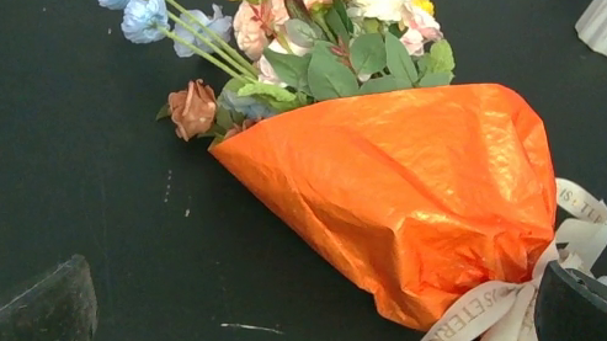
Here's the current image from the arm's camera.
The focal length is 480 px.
distance camera the ribbon
(A) 20.6 cm
(B) 30.3 cm
(B)
So how far is the ribbon at (x=494, y=312) from the orange paper at (x=420, y=190)?
(A) 4.9 cm
(B) 8.9 cm
(B)
From this photo, how wide is the orange paper at (x=420, y=190)?
(A) 10.1 cm
(B) 15.0 cm
(B)
What's the camera's distance to the orange paper at (x=420, y=190)?
(A) 15.4 cm
(B) 46.9 cm
(C) 32.3 cm
(D) 22.3 cm
(C)
